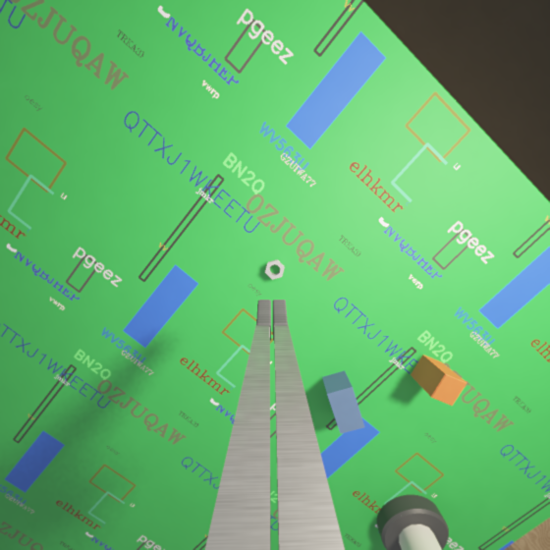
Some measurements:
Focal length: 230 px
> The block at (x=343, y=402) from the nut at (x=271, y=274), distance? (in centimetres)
16.7
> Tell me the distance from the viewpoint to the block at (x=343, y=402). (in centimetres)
26.5
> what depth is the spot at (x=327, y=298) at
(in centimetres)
27.5
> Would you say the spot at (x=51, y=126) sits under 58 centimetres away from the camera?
Yes
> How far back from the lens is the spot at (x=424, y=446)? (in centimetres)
31.0
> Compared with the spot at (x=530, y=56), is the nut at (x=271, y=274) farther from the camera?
No
